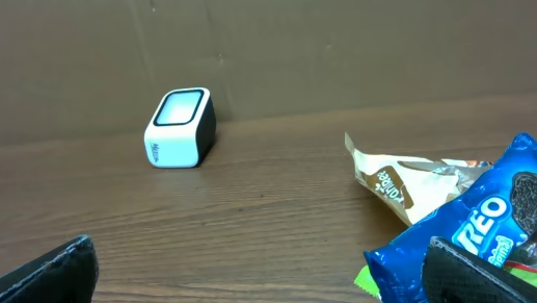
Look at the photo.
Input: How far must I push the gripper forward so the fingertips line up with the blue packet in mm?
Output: 119
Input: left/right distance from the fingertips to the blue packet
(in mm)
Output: right: 177
